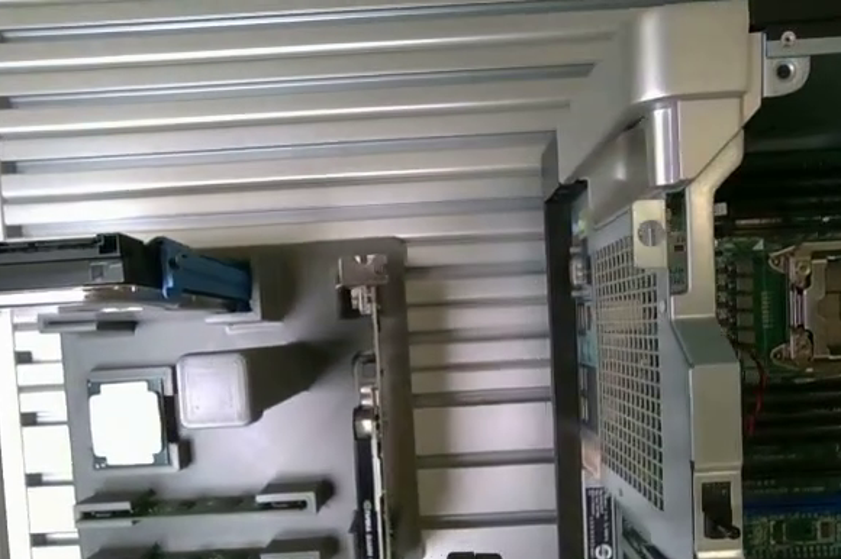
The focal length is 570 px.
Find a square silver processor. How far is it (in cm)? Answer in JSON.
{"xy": [129, 419], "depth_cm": 34.5}
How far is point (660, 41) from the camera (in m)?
0.186
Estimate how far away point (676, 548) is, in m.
0.206
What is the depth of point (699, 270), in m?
0.204
